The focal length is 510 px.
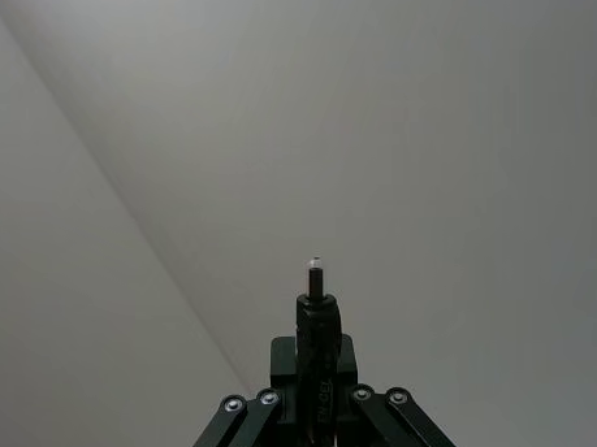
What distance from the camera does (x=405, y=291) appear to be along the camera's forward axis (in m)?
0.47

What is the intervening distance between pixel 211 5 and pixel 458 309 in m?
0.34

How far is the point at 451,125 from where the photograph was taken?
1.169 ft

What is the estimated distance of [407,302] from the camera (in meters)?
0.48

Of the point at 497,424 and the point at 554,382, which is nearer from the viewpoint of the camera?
the point at 554,382

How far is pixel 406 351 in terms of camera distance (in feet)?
1.69

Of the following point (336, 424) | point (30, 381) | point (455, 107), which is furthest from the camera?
point (30, 381)

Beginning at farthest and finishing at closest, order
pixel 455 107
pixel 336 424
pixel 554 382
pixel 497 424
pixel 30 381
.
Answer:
pixel 30 381, pixel 497 424, pixel 554 382, pixel 455 107, pixel 336 424

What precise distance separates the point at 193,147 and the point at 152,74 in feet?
0.30

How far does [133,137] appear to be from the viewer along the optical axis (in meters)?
0.65

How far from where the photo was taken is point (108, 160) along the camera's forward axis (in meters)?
0.73

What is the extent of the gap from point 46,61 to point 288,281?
18.12 inches

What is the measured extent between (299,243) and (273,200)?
2.09 inches

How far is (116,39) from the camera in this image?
0.56 meters

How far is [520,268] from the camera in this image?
0.38m

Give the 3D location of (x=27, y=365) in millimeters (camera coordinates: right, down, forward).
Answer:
(-349, 184, 667)

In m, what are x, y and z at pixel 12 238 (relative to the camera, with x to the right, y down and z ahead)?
(-0.378, 0.019, 0.674)

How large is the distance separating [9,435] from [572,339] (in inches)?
25.50

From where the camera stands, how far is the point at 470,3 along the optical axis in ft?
1.00

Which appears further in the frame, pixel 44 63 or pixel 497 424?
pixel 44 63

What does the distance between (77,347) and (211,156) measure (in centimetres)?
35.0

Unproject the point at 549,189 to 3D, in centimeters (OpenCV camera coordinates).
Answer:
(16.5, -2.3, 33.4)

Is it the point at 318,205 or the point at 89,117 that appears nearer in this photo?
the point at 318,205
